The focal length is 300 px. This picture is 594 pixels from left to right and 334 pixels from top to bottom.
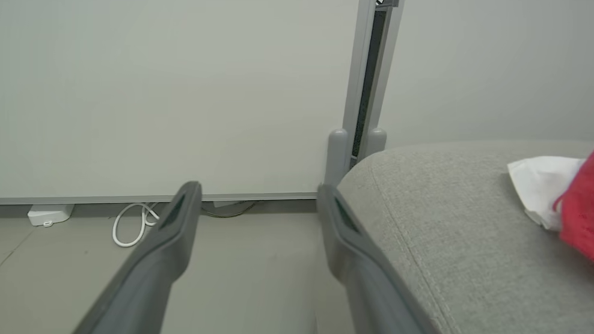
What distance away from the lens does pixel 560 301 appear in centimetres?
16.2

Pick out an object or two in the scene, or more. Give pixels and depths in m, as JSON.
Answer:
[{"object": "pale wall panel", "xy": [120, 83], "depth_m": 0.524}, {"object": "post", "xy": [356, 65], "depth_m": 0.567}, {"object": "seat", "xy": [450, 214], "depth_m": 0.234}]

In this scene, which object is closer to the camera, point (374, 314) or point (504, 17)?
point (374, 314)

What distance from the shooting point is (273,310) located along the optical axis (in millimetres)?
525

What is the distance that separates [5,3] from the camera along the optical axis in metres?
0.431

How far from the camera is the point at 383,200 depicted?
10.78 inches

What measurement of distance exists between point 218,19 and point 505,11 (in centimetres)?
49.4

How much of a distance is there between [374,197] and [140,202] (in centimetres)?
65.4

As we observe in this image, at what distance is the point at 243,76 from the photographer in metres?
0.548

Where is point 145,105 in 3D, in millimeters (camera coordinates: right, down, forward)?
(-299, -122, 552)

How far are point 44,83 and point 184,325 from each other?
0.525m

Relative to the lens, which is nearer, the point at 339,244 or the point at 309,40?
the point at 339,244

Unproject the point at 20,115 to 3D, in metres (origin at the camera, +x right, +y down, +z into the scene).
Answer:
(-0.561, -0.107, 0.527)

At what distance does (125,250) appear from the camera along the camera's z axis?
0.610 meters

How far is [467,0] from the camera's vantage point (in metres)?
0.527

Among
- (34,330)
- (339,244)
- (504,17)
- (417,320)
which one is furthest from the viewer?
(504,17)

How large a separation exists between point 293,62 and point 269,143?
0.171m

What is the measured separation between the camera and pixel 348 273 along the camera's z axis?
81 millimetres
